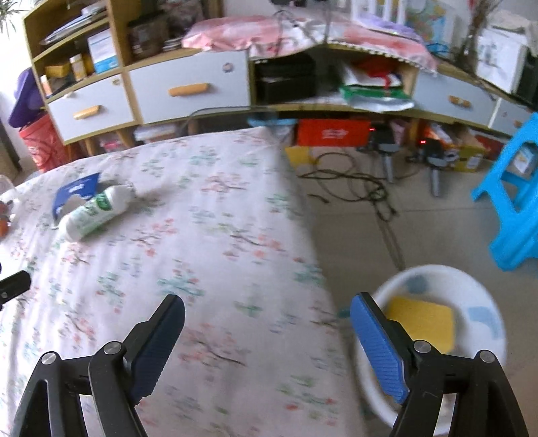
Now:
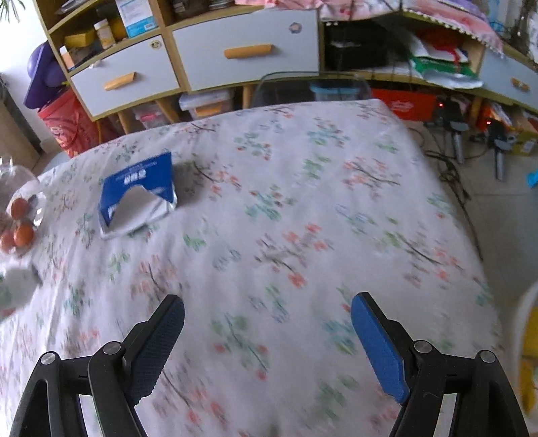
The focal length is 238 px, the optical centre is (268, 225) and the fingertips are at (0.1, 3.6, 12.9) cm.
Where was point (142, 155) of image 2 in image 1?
[85, 174]
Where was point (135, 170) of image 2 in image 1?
[77, 184]
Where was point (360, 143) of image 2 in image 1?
[227, 161]
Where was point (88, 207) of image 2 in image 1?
[47, 209]
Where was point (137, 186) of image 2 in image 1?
[76, 195]
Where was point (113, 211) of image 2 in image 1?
[60, 210]
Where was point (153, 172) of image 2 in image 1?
[87, 185]
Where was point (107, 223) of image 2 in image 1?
[55, 218]
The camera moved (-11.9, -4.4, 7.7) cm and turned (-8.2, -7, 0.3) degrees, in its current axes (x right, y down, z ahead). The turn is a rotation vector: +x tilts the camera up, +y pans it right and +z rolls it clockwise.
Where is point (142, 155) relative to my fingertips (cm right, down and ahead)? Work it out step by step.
Same point in image 1: (85, 174)
Lens distortion: too large to triangulate
Estimated depth: about 26.6 cm
Right of the camera: about -16.2 cm
Down from the camera: about -8.9 cm
Offset = (right, down, depth) - fingertips = (-16.2, -8.9, 26.6) - (0.1, 3.6, 12.9) = (-16.3, -12.5, 13.7) cm
Between the fingers? no
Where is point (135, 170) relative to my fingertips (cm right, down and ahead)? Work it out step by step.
Same point in image 1: (77, 184)
Lens distortion: too large to triangulate
Estimated depth: about 22.1 cm
Right of the camera: about -14.2 cm
Down from the camera: about -5.8 cm
Offset = (right, down, depth) - fingertips = (-14.2, -5.8, 22.1) - (0.1, 3.6, 12.9) = (-14.3, -9.4, 9.2) cm
Between the fingers? no
